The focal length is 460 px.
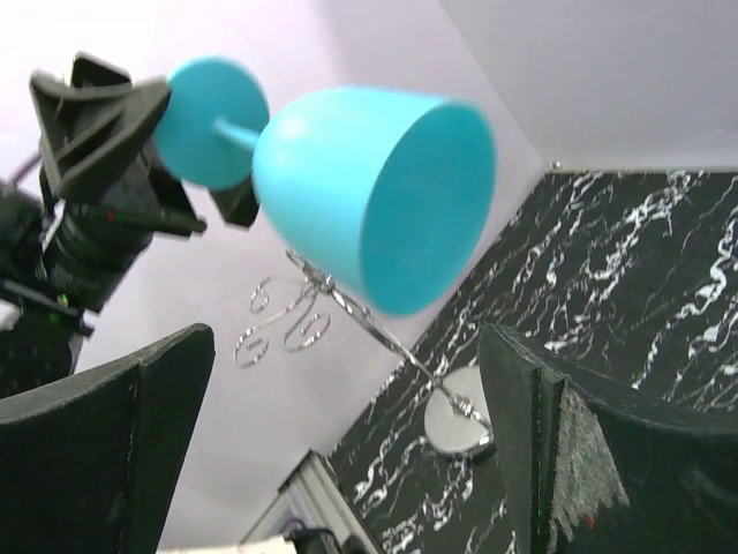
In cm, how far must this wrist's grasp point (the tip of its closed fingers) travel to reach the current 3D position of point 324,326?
65.1

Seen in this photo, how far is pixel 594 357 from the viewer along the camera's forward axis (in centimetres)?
58.1

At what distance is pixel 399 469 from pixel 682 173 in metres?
0.614

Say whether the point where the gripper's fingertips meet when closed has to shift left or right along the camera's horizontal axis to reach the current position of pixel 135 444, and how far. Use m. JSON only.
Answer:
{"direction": "left", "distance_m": 0.041}

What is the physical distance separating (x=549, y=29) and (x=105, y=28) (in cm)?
62.1

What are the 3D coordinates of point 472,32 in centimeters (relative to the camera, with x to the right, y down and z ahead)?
(17.6, -42.8, 77.5)

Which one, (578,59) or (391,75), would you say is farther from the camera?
(391,75)

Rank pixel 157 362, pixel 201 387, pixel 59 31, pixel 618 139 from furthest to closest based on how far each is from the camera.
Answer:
pixel 618 139 → pixel 59 31 → pixel 201 387 → pixel 157 362

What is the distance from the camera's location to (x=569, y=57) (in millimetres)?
689

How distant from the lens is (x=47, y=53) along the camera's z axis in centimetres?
56.0

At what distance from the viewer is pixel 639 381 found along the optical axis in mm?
524

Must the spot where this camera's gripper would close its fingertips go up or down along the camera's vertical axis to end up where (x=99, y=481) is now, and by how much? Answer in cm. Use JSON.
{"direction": "down", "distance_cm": 2.0}

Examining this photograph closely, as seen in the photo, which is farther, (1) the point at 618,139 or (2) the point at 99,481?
(1) the point at 618,139

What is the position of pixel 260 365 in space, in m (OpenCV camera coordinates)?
(-0.184, 0.140, 0.760)

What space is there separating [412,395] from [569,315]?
0.282 m

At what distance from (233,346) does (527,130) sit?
67.8 cm

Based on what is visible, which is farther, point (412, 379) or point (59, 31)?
point (412, 379)

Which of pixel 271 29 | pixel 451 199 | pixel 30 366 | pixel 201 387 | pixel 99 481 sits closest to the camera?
pixel 99 481

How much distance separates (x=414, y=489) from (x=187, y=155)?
22.01 inches

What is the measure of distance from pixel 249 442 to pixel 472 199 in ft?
2.391

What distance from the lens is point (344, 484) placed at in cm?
73.9

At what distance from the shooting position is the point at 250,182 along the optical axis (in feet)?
0.974

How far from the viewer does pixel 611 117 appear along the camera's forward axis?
0.722 meters

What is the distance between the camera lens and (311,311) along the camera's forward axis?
30.64 inches

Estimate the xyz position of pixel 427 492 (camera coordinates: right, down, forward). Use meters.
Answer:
(0.079, 0.290, 0.622)

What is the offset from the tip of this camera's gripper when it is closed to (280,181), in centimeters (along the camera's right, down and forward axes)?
(-2.5, -5.3, 1.7)

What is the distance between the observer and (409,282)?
169mm
